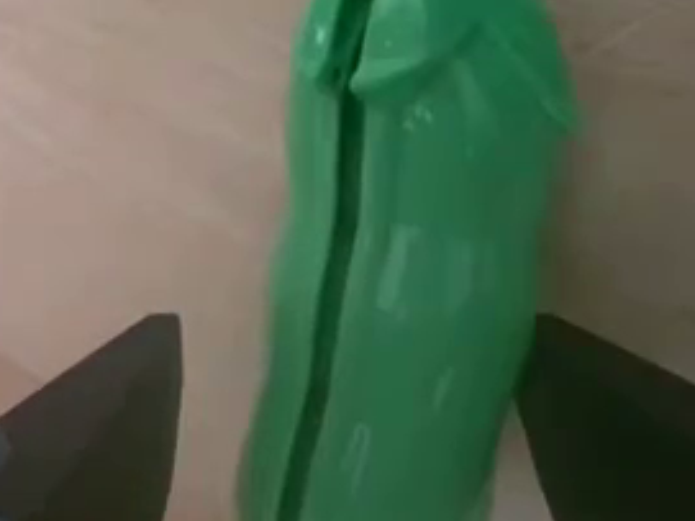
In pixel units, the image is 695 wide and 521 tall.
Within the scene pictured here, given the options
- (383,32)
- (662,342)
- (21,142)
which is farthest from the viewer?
(21,142)

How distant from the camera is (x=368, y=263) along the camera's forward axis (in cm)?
9.0

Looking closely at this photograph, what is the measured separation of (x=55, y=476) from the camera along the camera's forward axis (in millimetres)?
63

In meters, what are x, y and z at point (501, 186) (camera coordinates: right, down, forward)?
(0.016, -0.008, 0.090)

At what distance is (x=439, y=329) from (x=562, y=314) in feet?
0.09

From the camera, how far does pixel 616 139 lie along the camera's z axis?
0.345 ft

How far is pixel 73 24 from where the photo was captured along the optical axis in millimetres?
126

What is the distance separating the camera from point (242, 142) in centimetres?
12.1

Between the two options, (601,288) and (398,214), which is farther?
(601,288)

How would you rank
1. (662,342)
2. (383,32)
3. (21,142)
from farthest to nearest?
(21,142)
(662,342)
(383,32)

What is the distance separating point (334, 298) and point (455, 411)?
19 mm

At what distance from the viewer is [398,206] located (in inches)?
3.49

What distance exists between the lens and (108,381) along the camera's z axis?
0.08 metres

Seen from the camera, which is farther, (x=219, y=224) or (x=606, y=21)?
(x=219, y=224)

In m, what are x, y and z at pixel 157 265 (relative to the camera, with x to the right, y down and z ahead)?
(-0.030, 0.001, 0.129)

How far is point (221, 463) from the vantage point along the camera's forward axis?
0.13m

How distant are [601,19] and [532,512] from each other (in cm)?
6.6

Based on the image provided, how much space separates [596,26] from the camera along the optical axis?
4.08 inches

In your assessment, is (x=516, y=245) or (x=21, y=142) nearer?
(x=516, y=245)

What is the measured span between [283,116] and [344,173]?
31mm

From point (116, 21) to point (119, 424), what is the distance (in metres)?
0.07

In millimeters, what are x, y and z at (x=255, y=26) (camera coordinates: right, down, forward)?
(-13, -34, 117)
